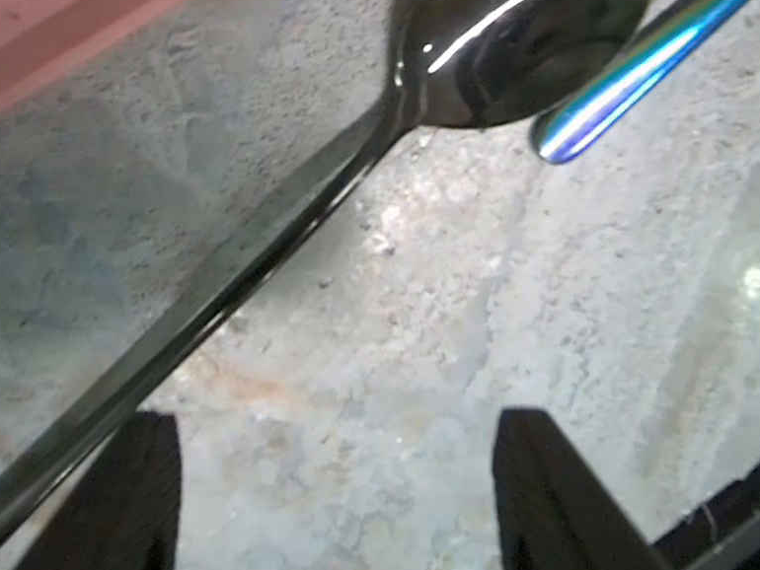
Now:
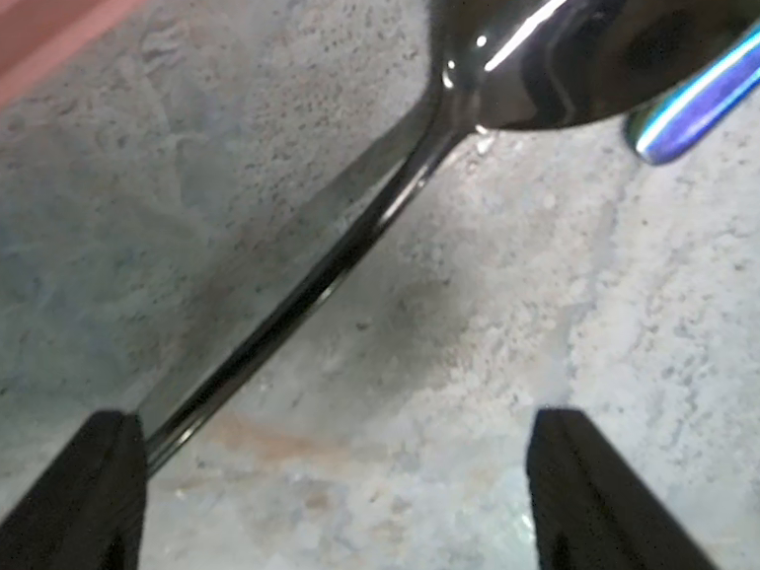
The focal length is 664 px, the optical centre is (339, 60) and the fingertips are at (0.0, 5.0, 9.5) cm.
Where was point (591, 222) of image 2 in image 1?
[505, 209]
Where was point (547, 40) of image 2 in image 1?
[473, 59]
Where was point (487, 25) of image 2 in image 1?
[430, 39]
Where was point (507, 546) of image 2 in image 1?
[434, 492]
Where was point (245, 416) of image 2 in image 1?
[222, 358]
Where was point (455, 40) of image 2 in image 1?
[406, 53]
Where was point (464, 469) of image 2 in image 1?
[400, 418]
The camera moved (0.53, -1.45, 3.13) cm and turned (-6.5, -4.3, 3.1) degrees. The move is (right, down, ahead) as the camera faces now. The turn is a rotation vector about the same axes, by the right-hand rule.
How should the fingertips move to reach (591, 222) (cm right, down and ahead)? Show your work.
Same point in image 1: (505, 209)
Lens distortion: small
With the camera's turn undone = (505, 209) rotated by (6.5, 4.3, -3.1) degrees = (561, 123)
Disparity in y = 123 - 222 = -99 px
Pixels from centre = 123 - 60 = 63 px
Depth = (focal length · move down - pixels from centre · move ahead) / disparity = (664 · (-1.45) - 63 · 3.13) / (-99) = (-962.8 - 197.19) / (-99) = -1159.99 / (-99) = 11.7 cm
Right of the camera ≈ 4.4 cm
Down from the camera ≈ 2.7 cm
Offset = (right, down, depth) - fingertips = (4.4, 2.7, 11.7) - (0.0, 5.0, 9.5) = (4.4, -2.3, 2.2) cm
Would the fingertips close on that exact spot? no
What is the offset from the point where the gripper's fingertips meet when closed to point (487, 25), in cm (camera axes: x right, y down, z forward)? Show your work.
Same point in image 1: (430, 39)
Lens distortion: small
With the camera's turn undone = (430, 39) rotated by (6.5, 4.3, -3.1) degrees = (479, -44)
Disparity in y = -44 - 25 = -69 px
Pixels from centre = -44 - 60 = -104 px
Depth = (focal length · move down - pixels from centre · move ahead) / disparity = (664 · (-1.45) - (-104) · 3.13) / (-69) = (-962.8 - (-325.52)) / (-69) = -637.28 / (-69) = 9.2 cm
Right of the camera = (x - centre x) · depth / focal length = (487 - 339) · 9.2 / 664 = 2.1 cm
Down from the camera = (y - centre y) · depth / focal length = (25 - 60) · 9.2 / 664 = -0.5 cm
Offset = (right, down, depth) - fingertips = (2.1, -0.5, 9.2) - (0.0, 5.0, 9.5) = (2.1, -5.5, -0.3) cm
Would the fingertips close on that exact spot? no
